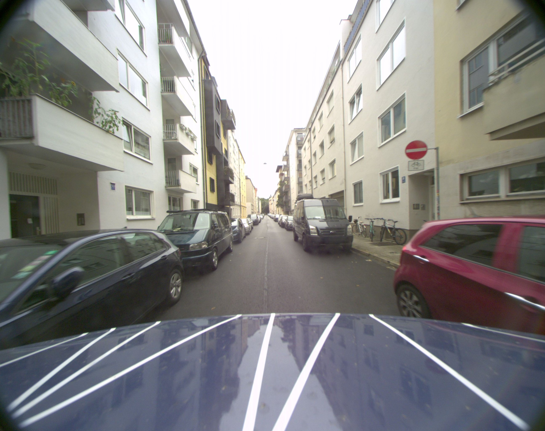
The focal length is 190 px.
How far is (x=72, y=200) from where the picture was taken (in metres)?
6.31

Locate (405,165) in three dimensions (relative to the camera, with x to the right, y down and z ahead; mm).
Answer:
(5220, -2053, 7582)

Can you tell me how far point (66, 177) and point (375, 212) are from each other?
1256 centimetres

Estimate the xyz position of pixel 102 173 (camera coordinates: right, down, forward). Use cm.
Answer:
(-545, -140, 610)

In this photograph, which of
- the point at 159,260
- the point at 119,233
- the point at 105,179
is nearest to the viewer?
the point at 159,260

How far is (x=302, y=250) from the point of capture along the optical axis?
8335 millimetres

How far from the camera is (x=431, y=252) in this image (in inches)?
90.3

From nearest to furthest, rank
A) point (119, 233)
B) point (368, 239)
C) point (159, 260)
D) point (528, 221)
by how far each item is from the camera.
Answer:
point (159, 260)
point (528, 221)
point (119, 233)
point (368, 239)

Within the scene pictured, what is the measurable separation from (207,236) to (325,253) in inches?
194

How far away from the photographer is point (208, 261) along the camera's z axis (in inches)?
207

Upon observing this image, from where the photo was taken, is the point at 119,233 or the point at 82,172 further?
the point at 119,233

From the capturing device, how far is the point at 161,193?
405 inches

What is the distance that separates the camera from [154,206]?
966 cm

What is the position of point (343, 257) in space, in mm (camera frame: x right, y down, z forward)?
(2724, 1535, 7484)

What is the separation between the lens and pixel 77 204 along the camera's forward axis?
6306 millimetres

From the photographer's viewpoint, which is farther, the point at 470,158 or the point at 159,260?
the point at 470,158

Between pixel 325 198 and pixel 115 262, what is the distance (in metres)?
18.4

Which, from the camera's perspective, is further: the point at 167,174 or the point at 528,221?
the point at 167,174

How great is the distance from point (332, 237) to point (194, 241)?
15.9ft

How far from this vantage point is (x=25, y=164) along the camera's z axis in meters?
4.65

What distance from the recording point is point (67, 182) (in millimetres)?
6289

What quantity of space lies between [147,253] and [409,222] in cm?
857

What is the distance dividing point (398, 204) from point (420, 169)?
8.98 ft
